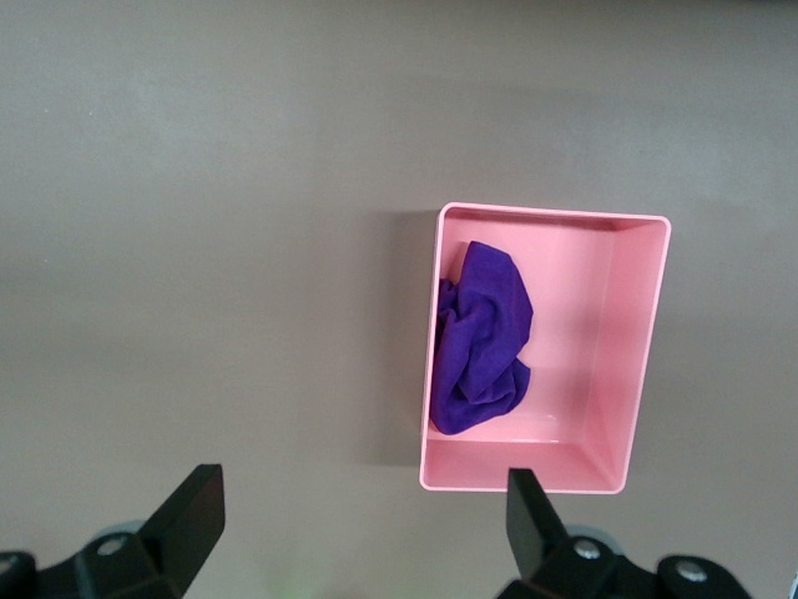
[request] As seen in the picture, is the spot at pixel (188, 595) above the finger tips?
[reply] No.
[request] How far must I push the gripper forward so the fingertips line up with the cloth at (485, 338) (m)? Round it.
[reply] Around 0.41 m forward.
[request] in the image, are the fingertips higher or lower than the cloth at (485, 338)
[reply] The fingertips are lower in the image.
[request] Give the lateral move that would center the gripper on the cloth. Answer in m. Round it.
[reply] Estimate: 0.11 m to the right.
